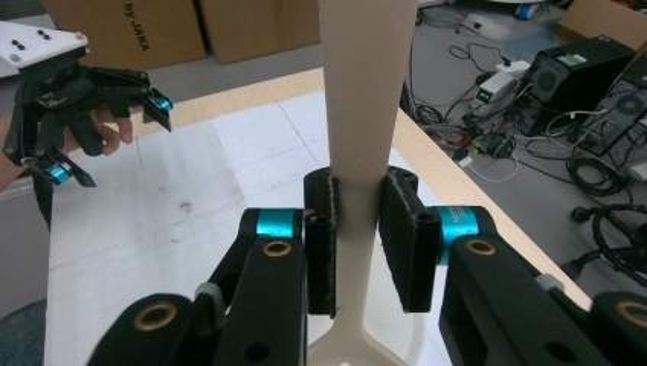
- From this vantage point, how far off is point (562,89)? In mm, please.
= 1346
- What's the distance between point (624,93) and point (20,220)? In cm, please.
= 234.0
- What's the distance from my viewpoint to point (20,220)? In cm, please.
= 120.5
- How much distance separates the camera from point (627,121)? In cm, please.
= 132.4
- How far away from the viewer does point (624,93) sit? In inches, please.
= 50.8
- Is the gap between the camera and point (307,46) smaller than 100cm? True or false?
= False
